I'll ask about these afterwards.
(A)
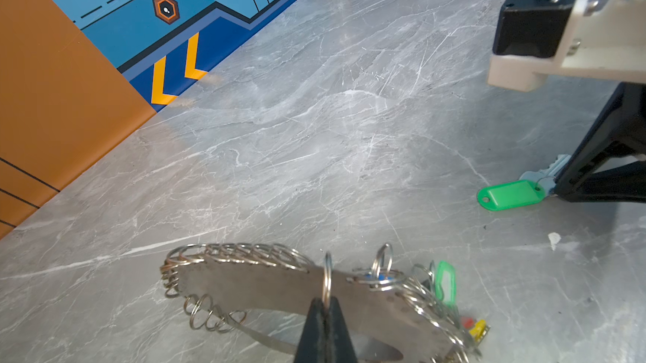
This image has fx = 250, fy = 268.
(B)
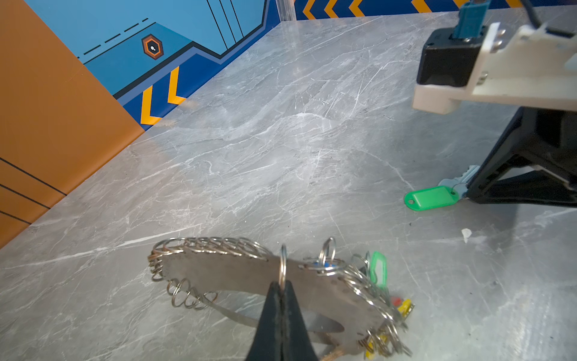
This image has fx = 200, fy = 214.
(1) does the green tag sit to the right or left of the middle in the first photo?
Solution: right
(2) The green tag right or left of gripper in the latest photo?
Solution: right
